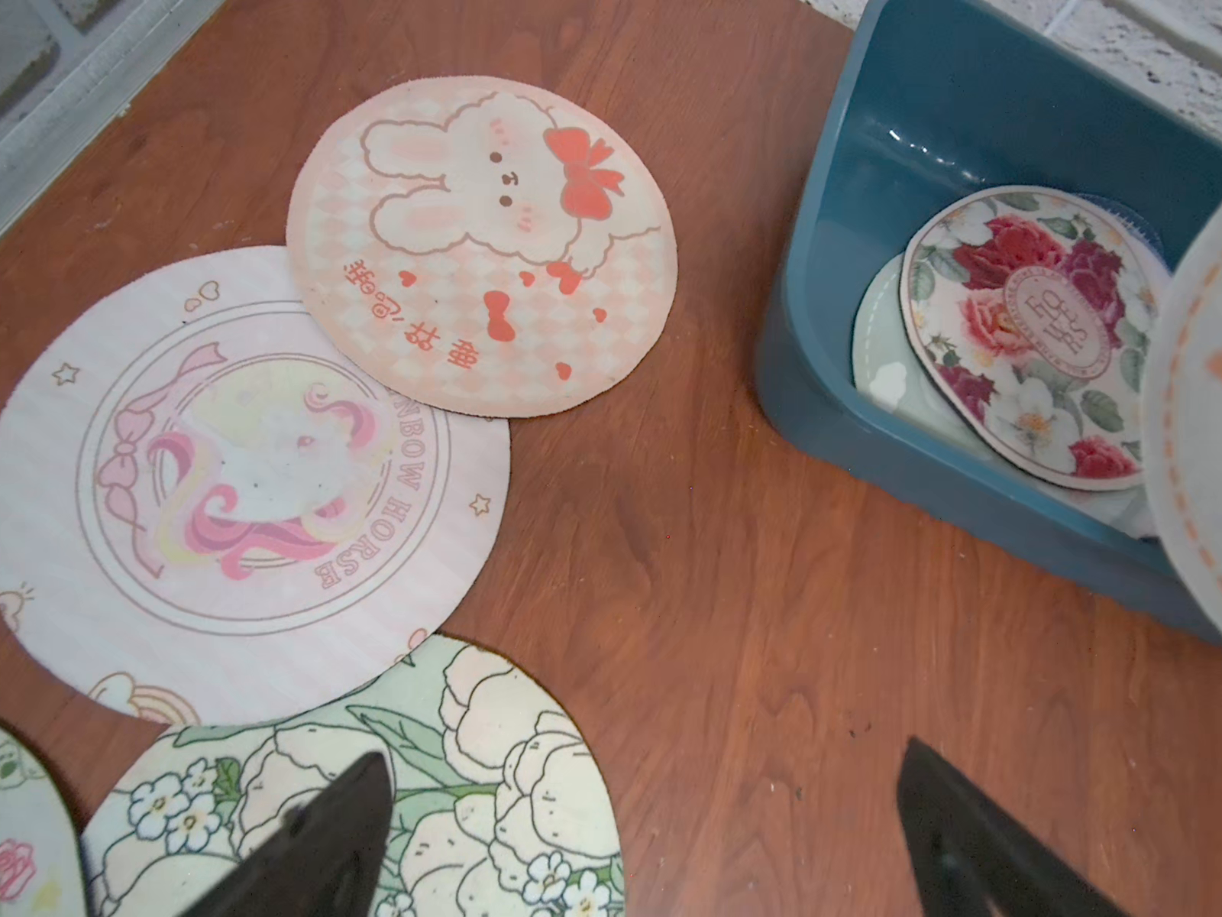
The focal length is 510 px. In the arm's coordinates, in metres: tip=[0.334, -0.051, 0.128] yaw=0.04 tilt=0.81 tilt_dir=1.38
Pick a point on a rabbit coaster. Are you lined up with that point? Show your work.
Rabbit coaster: pixel (482, 244)
Going straight down, the gripper lands at: (583, 704)
Gap right in the image ≈ -0.056 m
Gap up in the image ≈ 0.187 m
Image right, in the arm's axes = (cos(yaw), sin(yaw)) = (cos(0.04), sin(0.04)) = (0.999, 0.040)
Image up, in the arm's axes = (-sin(yaw), cos(yaw)) = (-0.040, 0.999)
Move = gap right × image right + gap up × image up = -0.056 × (0.999, 0.040) + 0.187 × (-0.040, 0.999) = (-0.063, 0.185) m
Target = tip + move = (0.334, -0.051) + (-0.063, 0.185) = (0.271, 0.134) m
Length of the move = √((-0.063)² + 0.185²) = 0.195 m
Lined up (within 0.02 m)? 0.195 ≥ 0.02, so no
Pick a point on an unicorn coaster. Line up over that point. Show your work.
Unicorn coaster: pixel (235, 477)
Going straight down, the gripper lands at: (583, 704)
Gap right in the image ≈ -0.134 m
Gap up in the image ≈ 0.076 m
Image right, in the arm's axes = (cos(yaw), sin(yaw)) = (cos(0.04), sin(0.04)) = (0.999, 0.040)
Image up, in the arm's axes = (-sin(yaw), cos(yaw)) = (-0.040, 0.999)
Move = gap right × image right + gap up × image up = -0.134 × (0.999, 0.040) + 0.076 × (-0.040, 0.999) = (-0.137, 0.071) m
Target = tip + move = (0.334, -0.051) + (-0.137, 0.071) = (0.197, 0.020) m
Length of the move = √((-0.137)² + 0.071²) = 0.154 m
Already lined up (within 0.02 m)? 0.154 ≥ 0.02, so no
